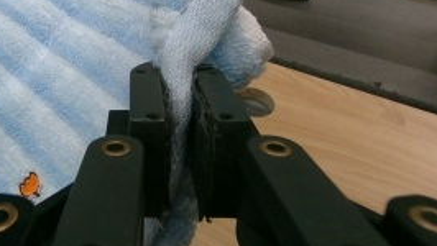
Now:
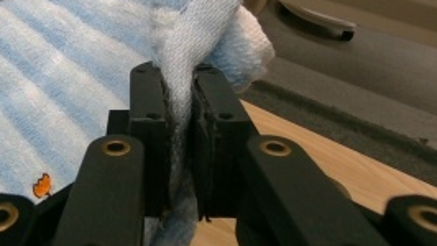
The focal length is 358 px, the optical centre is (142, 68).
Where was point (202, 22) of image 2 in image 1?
moved
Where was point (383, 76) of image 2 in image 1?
[340, 29]
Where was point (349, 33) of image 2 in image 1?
out of view
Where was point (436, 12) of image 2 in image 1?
out of view
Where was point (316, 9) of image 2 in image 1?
out of view
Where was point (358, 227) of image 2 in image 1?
on the gripper
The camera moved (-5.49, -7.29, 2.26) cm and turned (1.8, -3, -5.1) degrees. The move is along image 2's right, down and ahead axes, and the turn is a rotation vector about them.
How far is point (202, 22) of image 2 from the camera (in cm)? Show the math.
Same point in image 1: it moved, so can't triangulate
Depth ≈ 11.8 cm
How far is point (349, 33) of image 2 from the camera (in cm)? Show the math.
Same point in image 1: out of view, so can't triangulate
Depth ≈ 172.7 cm
